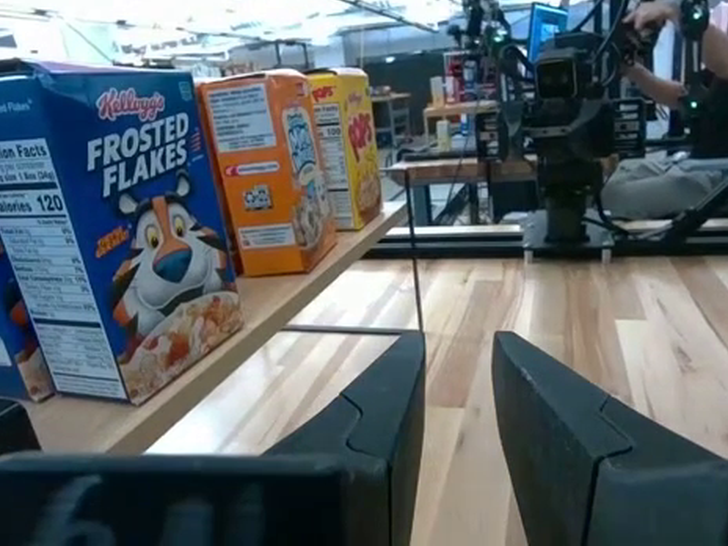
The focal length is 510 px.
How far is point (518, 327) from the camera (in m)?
0.552
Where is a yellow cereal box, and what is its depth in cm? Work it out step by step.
Pixel: (345, 129)
Opposite edges: (336, 68), (362, 226)
Size in pixels = sqrt((362 - 336)^2 + (226 - 68)^2) = 160 px
Actual size: about 12.5 cm
Depth = focal length * actual size / size in pixels = 510 * 12.5 / 160 = 39.8 cm
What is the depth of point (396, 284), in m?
0.710
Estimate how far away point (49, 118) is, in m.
0.164
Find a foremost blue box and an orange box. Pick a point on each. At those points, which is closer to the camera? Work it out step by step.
Foremost blue box: at (85, 138), depth: about 17.5 cm
Orange box: at (259, 104), depth: about 29.7 cm
Comparison: 17.5 < 29.7
Closer to the camera: foremost blue box
